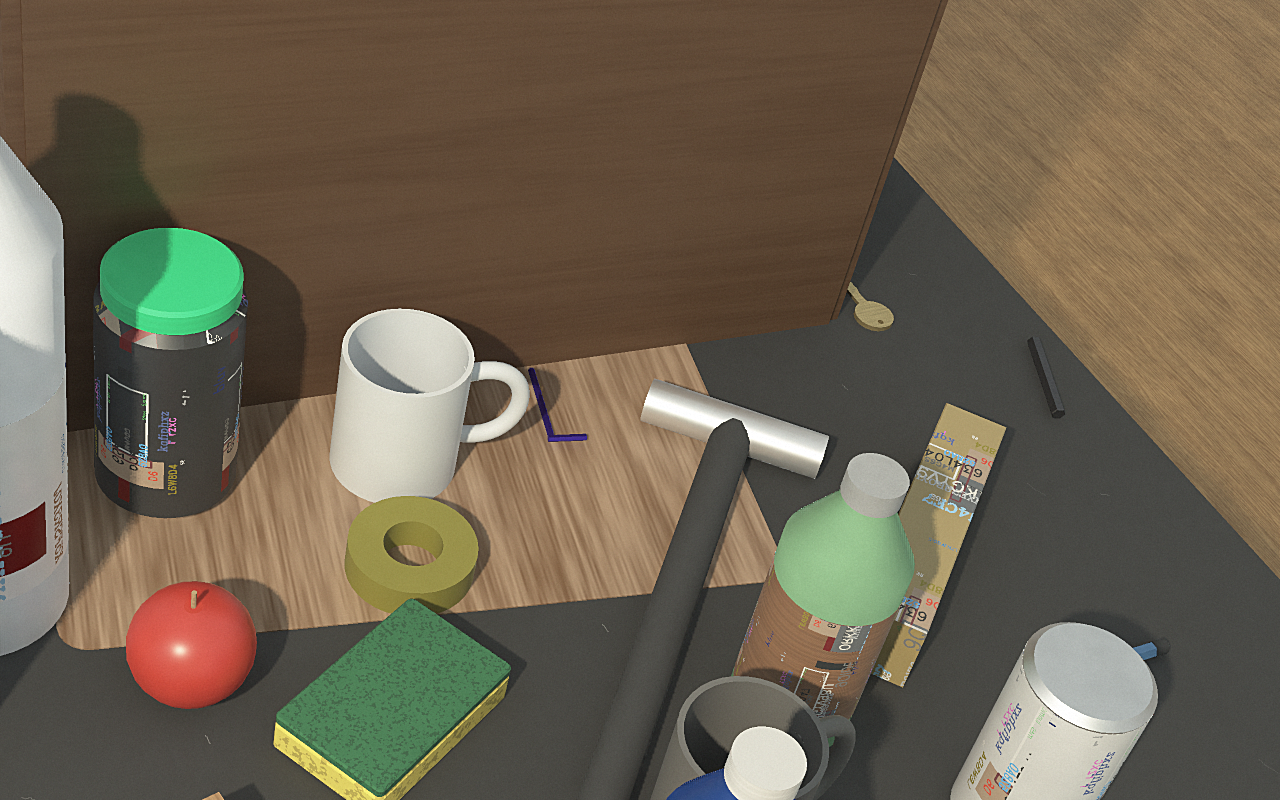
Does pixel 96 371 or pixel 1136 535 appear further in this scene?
pixel 1136 535

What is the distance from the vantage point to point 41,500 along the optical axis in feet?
2.830

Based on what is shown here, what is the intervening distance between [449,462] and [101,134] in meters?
0.262

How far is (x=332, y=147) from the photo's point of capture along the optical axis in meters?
0.965

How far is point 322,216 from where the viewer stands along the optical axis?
0.994 meters

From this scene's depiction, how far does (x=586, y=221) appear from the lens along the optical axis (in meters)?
1.075

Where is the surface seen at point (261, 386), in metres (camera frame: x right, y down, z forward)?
(-0.216, -0.008, 1.063)

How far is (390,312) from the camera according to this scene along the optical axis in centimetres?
102.6

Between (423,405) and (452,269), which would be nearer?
(423,405)

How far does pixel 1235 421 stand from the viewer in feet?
7.628

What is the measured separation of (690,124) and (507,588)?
28.1 centimetres

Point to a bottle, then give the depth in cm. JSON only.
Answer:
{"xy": [833, 590], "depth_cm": 88.3}

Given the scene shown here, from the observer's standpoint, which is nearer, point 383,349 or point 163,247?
point 163,247

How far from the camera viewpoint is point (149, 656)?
2.873 feet

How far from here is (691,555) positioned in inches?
39.98

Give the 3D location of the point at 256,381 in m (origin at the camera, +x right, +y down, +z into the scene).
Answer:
(-0.218, -0.010, 1.058)

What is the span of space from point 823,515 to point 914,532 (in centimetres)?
16.0

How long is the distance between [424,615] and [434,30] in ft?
0.972
